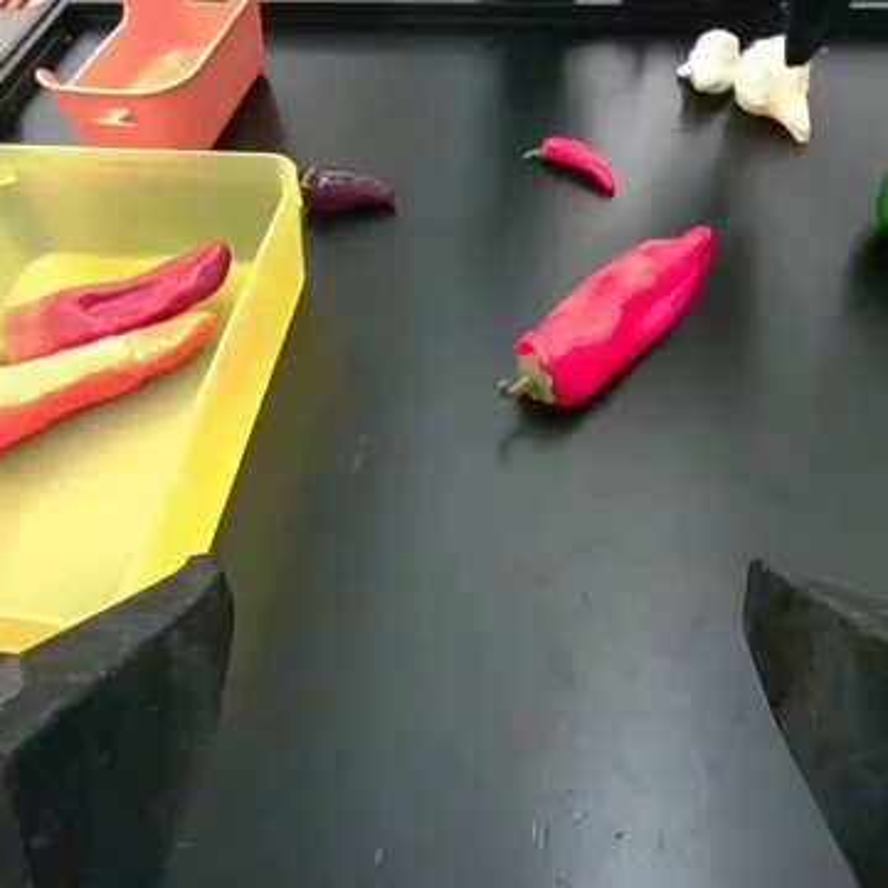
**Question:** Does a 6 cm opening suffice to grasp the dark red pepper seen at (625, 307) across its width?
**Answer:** yep

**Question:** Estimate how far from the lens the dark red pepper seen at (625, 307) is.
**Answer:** 37.1 cm

